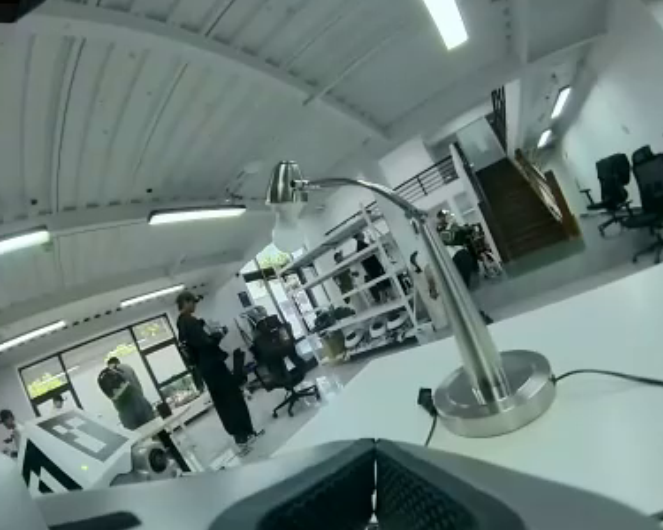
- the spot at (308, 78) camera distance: 2.26 meters
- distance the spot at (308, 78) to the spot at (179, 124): 1.18 meters
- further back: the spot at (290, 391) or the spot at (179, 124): the spot at (290, 391)
